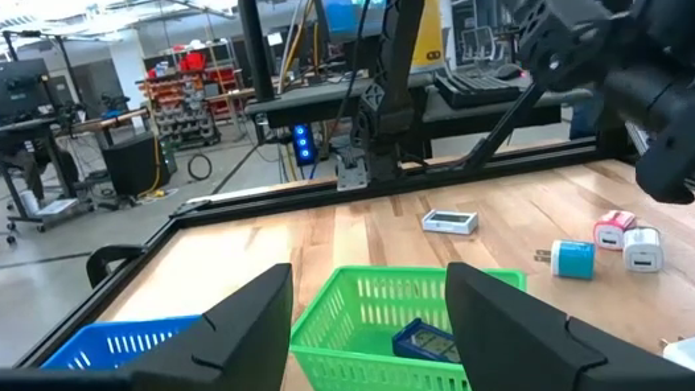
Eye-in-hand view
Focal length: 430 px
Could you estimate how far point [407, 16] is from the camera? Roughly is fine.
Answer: Close to 0.55 m.
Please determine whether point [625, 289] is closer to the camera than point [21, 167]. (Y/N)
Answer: Y
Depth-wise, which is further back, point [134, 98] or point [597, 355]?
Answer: That would be point [134, 98].
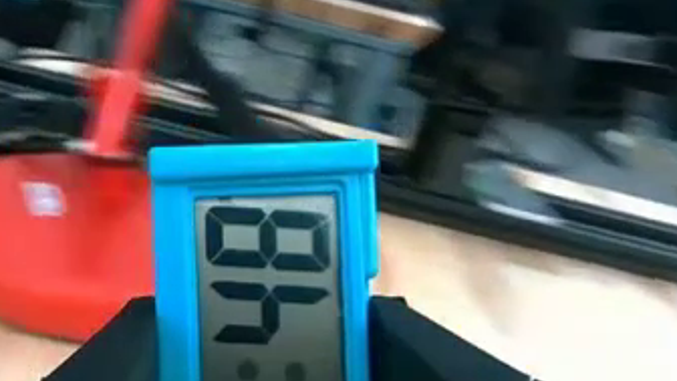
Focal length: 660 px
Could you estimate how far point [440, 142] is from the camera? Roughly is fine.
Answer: Close to 0.48 m.
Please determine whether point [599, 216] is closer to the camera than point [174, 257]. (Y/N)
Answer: N
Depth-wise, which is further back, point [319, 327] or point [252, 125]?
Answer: That would be point [252, 125].
